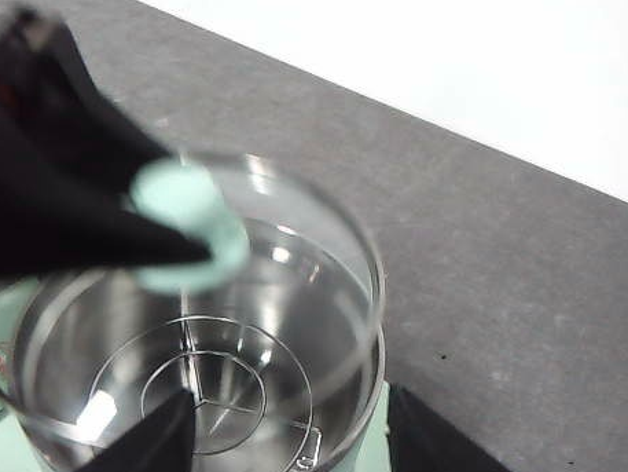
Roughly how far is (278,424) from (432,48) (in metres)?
0.483

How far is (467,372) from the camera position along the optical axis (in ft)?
1.448

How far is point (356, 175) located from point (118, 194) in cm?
39.1

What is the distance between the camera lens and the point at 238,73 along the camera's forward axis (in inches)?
28.99

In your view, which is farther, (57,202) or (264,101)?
(264,101)

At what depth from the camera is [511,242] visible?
1.825 feet

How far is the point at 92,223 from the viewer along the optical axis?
189mm

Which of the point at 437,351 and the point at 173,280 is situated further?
the point at 437,351

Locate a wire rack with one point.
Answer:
(226, 392)

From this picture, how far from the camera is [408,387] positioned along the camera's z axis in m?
0.426

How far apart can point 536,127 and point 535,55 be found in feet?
0.238

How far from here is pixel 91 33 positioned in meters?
0.771

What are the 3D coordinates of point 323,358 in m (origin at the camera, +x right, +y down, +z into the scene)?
(0.005, 0.061, 0.305)

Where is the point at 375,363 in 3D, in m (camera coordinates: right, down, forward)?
(0.026, 0.054, 0.262)

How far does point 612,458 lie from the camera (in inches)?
15.82

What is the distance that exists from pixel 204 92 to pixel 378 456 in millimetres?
485

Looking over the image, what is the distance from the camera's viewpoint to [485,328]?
0.476 m

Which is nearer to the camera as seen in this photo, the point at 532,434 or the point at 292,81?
the point at 532,434
